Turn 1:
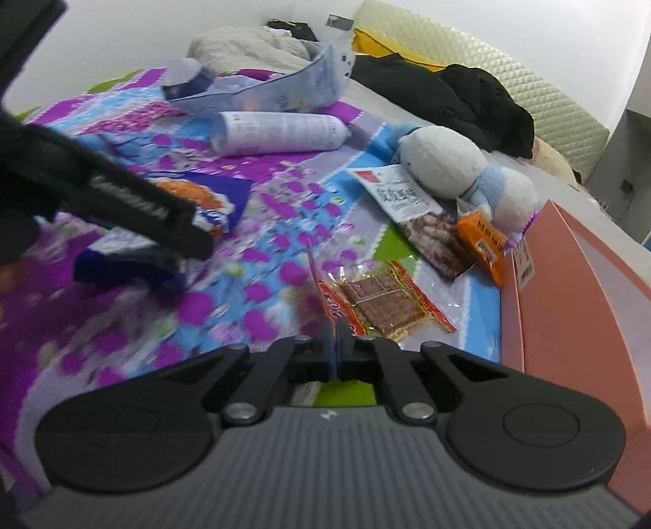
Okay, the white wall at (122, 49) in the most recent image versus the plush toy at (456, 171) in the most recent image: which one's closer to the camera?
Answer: The plush toy.
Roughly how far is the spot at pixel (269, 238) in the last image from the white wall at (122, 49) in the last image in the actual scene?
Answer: 114.9 cm.
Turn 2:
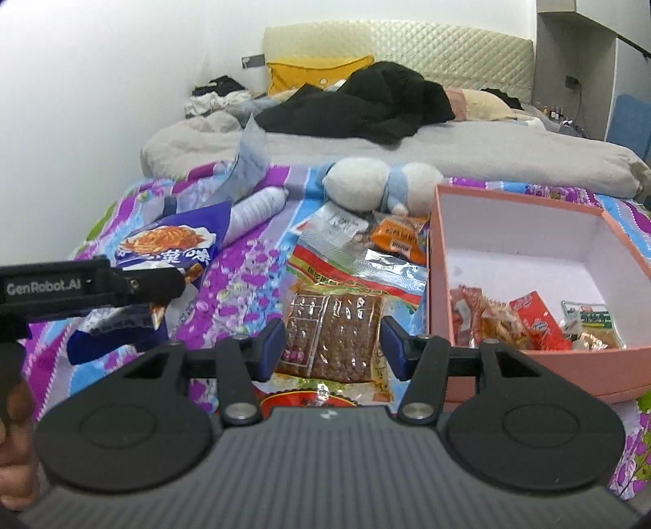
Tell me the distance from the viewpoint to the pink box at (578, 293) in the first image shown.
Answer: 16.9 cm.
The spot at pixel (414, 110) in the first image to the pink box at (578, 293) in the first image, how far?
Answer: 62.6 cm.
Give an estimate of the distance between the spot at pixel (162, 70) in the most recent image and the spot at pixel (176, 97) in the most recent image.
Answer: 22.5 cm.
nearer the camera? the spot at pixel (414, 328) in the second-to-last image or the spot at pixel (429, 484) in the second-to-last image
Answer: The spot at pixel (429, 484) in the second-to-last image.
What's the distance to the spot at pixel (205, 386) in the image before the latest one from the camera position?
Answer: 6.4 cm.
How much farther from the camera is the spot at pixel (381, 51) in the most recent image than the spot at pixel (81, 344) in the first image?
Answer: 144.8 cm.
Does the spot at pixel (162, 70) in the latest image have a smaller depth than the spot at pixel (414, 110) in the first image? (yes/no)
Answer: No.
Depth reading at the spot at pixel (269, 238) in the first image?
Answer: 26.1 cm.
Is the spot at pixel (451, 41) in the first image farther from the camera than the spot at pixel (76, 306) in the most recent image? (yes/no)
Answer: Yes.
